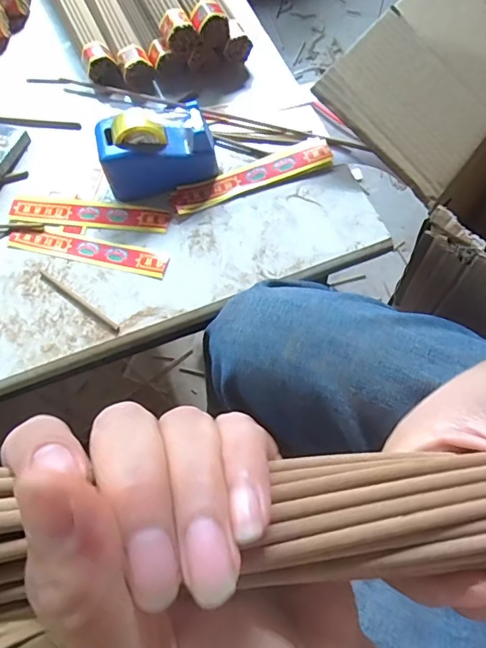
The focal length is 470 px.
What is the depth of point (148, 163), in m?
0.395
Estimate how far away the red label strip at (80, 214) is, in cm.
43.7
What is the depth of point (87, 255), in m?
0.421
